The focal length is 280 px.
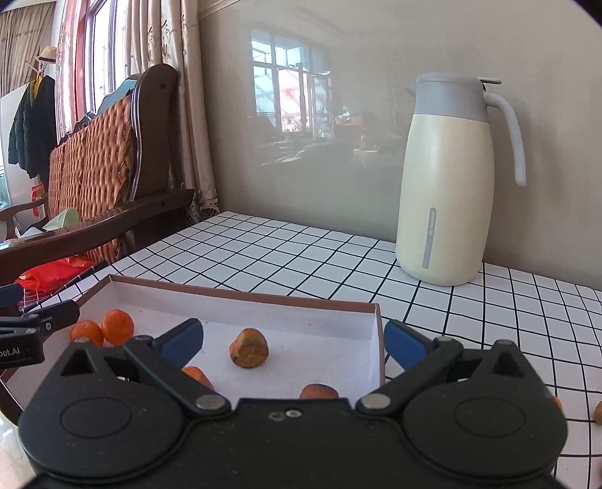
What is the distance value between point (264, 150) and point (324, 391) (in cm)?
52.8

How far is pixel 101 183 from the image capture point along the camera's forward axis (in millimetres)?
649

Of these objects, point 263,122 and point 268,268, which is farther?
point 263,122

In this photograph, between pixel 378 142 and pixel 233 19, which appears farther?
pixel 233 19

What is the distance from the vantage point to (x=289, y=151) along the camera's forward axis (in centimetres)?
55.6

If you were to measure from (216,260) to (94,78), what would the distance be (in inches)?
77.88

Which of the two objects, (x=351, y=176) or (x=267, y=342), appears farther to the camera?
(x=351, y=176)

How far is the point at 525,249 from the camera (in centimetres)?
35.3

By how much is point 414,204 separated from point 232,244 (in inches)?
12.44

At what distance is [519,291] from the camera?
30.0 cm

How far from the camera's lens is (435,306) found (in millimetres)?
303

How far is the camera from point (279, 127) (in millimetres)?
545

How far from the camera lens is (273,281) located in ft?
1.25

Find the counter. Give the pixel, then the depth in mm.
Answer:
(470, 339), 247 mm

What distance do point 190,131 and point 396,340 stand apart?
684 millimetres

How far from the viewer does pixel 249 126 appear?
586 mm

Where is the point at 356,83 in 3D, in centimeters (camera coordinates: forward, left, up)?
(42.0, -10.9, 30.3)

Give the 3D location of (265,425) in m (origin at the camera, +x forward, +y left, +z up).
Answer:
(0.050, 0.006, -0.035)
